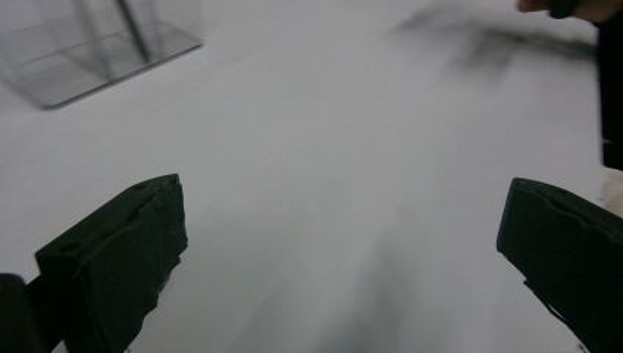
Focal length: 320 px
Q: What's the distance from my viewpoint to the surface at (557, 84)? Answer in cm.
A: 30.9cm.
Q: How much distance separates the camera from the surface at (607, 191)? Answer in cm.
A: 21.6cm.
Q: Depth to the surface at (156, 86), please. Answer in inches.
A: 8.6in.
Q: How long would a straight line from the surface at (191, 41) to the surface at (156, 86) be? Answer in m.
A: 0.066m.
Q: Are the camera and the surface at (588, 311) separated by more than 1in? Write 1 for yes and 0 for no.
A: 1
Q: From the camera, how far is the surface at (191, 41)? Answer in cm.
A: 26.3cm.
